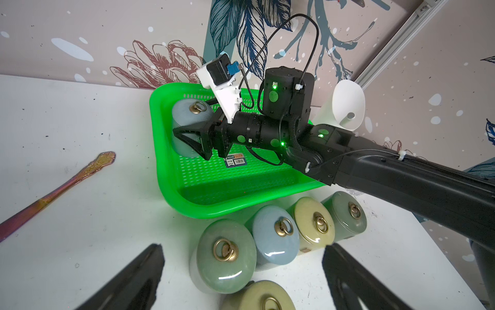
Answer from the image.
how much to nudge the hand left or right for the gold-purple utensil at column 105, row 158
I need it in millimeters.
left by 251 mm

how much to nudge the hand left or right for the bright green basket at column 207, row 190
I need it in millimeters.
left by 75 mm

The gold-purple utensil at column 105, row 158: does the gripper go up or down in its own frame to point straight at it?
down

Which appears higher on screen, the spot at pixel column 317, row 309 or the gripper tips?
the gripper tips

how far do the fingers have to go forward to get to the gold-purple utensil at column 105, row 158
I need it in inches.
8.4 in

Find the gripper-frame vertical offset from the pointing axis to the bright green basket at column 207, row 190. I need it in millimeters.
down by 135 mm

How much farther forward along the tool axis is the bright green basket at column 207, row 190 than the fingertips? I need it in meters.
0.218 m

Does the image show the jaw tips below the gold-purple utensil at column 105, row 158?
yes

